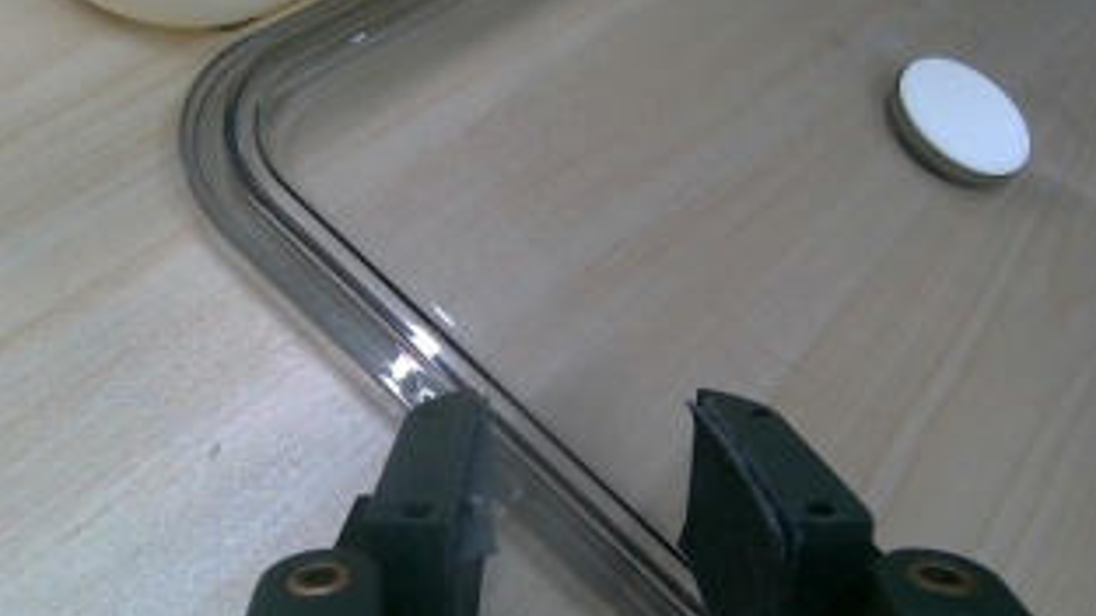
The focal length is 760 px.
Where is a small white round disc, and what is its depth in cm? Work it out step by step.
Position in the image: (964, 117)
Edge pixels: (909, 71), (1021, 167)
Span in the image = sqrt((1021 - 909)**2 + (167 - 71)**2) = 148 px
Physical span ~ 3.4 cm
Depth = focal length * physical span / span in the image = 760 * 3.4 / 148 = 17.5 cm
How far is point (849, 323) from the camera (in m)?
0.149
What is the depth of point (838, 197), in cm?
16.3
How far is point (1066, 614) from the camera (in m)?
0.135
